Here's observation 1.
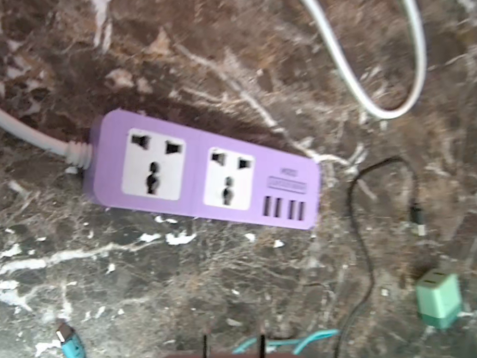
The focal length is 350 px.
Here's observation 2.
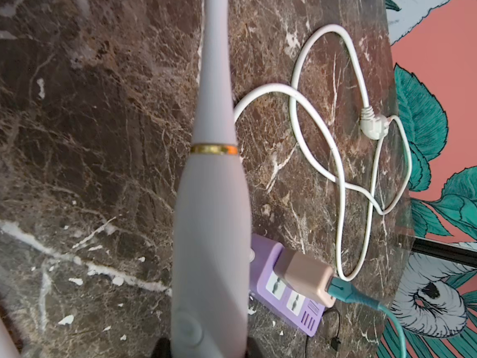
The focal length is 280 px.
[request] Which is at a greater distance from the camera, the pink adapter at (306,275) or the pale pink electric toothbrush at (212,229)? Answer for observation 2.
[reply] the pink adapter
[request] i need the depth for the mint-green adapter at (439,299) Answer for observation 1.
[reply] 36.4 cm
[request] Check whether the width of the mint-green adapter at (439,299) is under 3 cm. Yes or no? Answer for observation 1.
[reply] no
